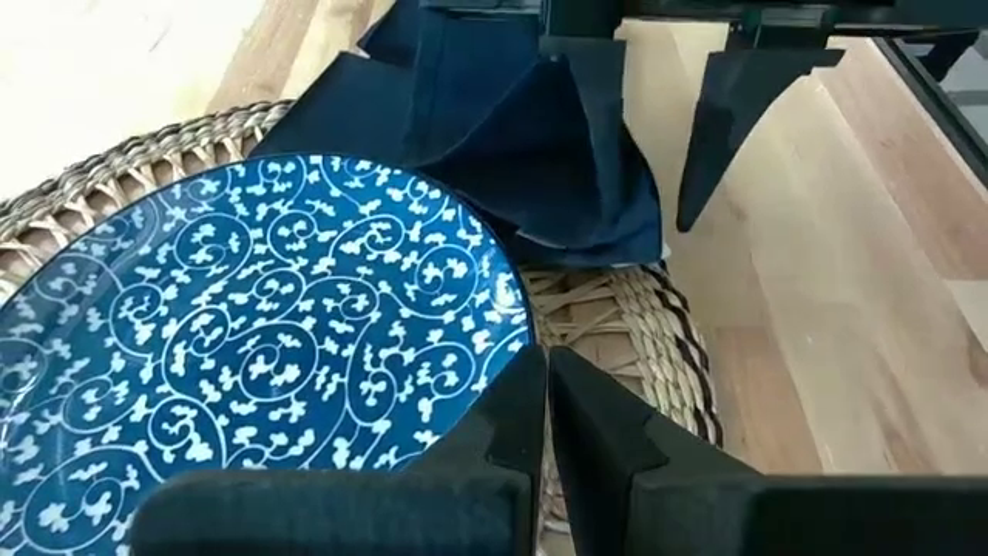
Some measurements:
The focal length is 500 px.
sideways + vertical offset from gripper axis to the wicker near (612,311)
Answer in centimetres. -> Right by 4cm, then down by 3cm.
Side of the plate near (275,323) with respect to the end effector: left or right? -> Left.
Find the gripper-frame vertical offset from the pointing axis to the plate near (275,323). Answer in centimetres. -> Down by 3cm.
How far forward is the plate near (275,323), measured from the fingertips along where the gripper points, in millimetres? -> Around 96mm.
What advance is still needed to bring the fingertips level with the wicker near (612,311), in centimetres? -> Around 11cm.
